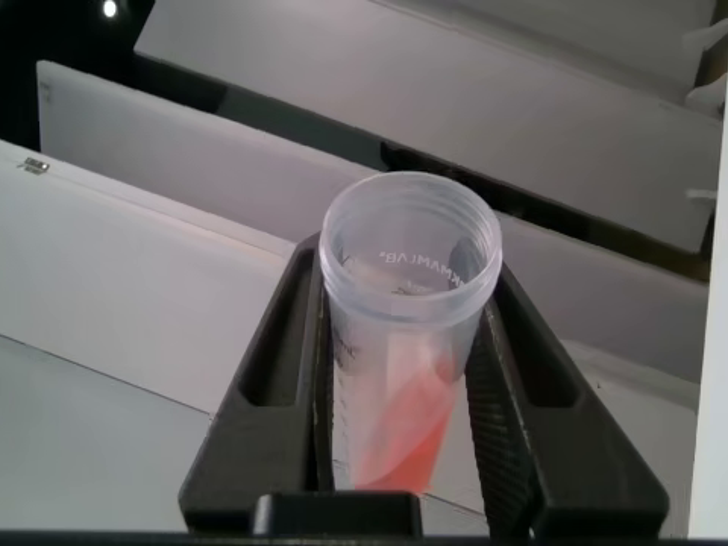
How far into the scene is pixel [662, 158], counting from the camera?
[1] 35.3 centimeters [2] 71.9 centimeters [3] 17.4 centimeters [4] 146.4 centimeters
4
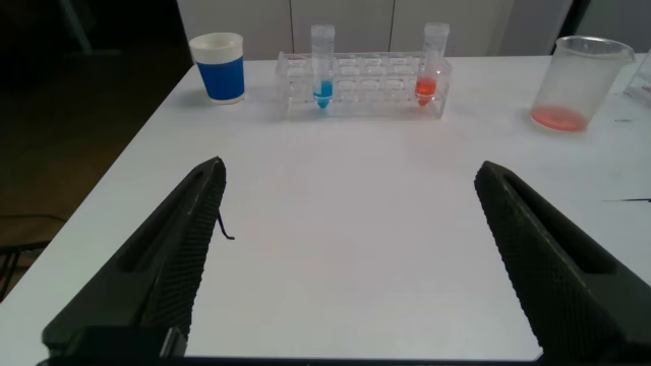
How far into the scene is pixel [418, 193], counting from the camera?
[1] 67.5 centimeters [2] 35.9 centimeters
2
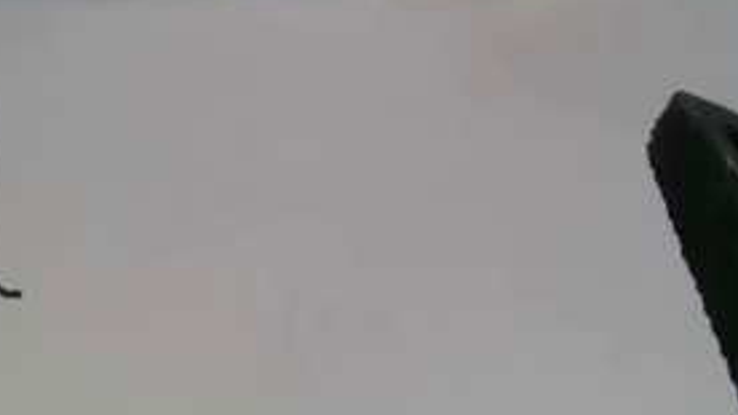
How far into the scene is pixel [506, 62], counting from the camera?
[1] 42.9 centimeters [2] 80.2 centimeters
1
